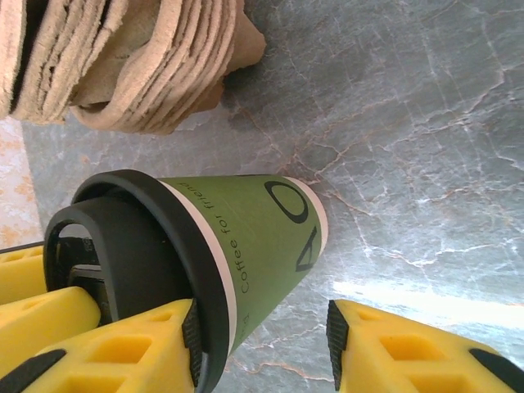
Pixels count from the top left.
The axial distance from the jaws to the olive-green paper cup @ (262, 237) is 3.2 cm.
